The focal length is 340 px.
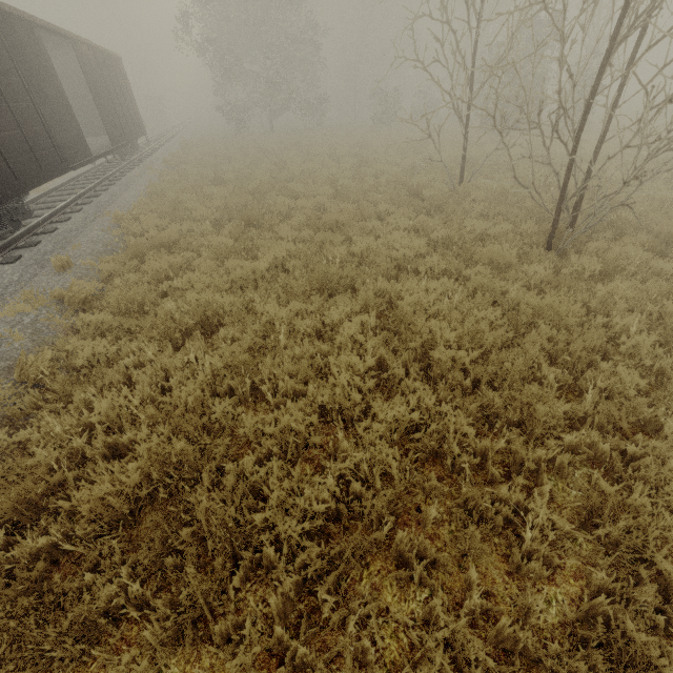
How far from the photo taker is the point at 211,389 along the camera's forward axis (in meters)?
4.54

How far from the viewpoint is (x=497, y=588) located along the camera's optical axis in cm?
262

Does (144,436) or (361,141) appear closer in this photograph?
(144,436)

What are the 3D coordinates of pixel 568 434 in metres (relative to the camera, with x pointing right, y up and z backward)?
(2.38, -1.01, -3.45)

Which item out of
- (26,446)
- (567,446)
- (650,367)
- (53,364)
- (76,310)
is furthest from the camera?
(76,310)

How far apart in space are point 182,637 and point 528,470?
10.9ft

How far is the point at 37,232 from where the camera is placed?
883cm

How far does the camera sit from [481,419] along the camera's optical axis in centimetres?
375

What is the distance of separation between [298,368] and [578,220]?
7.98 m

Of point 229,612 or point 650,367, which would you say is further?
point 650,367

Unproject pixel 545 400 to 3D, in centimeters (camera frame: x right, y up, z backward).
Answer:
(229, -70, -370)

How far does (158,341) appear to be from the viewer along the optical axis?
5.23 m

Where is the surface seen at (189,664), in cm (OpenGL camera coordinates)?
(-106, -237, -243)

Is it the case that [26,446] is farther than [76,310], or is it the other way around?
[76,310]

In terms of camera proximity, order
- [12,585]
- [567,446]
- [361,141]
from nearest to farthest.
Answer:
[12,585], [567,446], [361,141]

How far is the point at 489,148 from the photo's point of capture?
1659cm

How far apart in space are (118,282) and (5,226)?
335cm

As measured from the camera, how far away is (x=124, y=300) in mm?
5812

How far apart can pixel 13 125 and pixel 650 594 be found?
12.9 m

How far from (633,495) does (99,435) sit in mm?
5001

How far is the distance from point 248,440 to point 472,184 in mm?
11111

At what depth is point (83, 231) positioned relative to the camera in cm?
937

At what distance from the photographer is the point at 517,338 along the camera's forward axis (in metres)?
4.92
